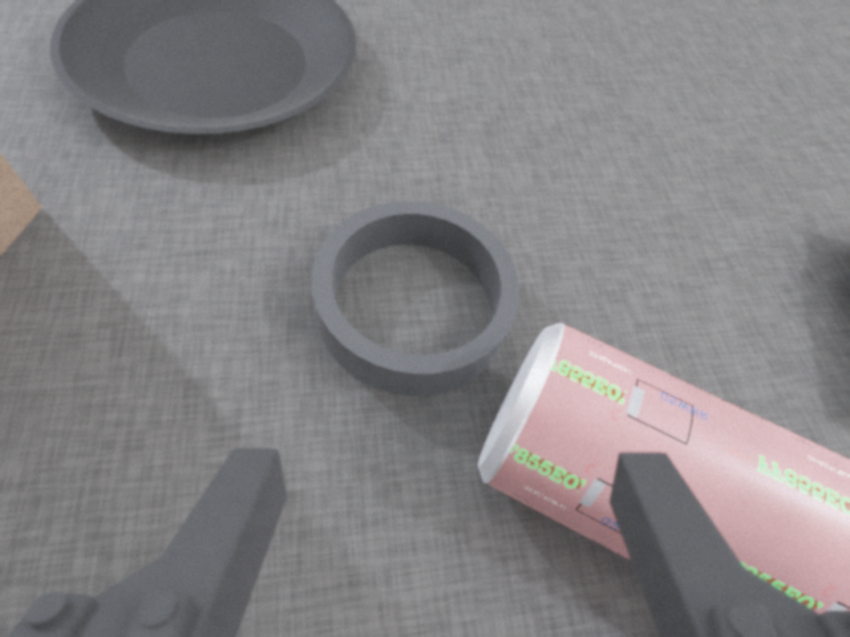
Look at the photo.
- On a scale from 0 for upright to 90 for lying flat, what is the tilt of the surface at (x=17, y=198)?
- Approx. 0°.
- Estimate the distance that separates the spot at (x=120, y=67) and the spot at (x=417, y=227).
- Approx. 21.4 centimetres.
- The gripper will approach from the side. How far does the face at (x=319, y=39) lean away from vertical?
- Approx. 62°.
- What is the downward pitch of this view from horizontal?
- Approx. 59°.
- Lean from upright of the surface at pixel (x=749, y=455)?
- Approx. 86°.
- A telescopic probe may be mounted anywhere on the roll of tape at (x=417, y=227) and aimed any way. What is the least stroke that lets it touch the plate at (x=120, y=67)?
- Approx. 8.0 centimetres.
